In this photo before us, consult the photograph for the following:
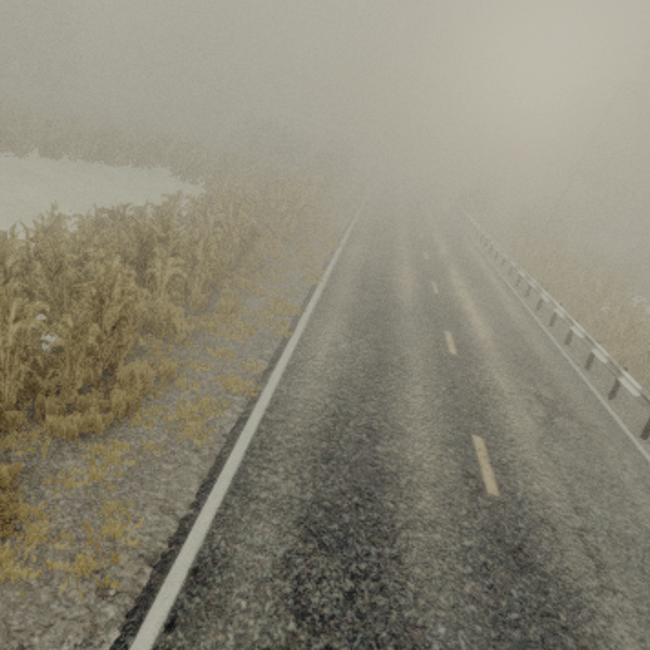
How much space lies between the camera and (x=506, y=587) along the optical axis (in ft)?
22.3

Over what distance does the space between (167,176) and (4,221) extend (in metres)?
17.0

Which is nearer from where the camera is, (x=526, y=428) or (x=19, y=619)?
(x=19, y=619)

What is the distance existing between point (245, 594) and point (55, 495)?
98.3 inches

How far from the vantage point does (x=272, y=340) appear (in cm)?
1260

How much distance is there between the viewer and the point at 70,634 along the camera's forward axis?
16.3 feet

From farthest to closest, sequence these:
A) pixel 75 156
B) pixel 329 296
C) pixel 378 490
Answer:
pixel 75 156 → pixel 329 296 → pixel 378 490

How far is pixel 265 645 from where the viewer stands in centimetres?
521

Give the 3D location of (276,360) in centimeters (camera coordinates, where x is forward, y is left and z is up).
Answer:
(1138, 99, -69)

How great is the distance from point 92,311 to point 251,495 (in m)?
3.56

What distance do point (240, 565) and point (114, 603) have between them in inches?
50.5

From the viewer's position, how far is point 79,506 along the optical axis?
21.0 ft

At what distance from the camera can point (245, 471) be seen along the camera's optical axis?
7614mm

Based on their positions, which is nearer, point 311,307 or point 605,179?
point 311,307

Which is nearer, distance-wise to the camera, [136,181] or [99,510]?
[99,510]

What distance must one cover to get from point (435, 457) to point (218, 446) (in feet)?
11.0

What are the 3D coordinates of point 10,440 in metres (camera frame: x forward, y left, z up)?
(6.95, 3.90, -1.43)

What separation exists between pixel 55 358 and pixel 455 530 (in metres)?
5.89

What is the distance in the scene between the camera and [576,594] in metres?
7.06

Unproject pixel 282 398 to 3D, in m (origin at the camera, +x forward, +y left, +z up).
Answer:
(9.82, 0.76, -1.24)

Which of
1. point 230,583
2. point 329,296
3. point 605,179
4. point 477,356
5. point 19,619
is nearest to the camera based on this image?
point 19,619

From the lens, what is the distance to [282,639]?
531 cm
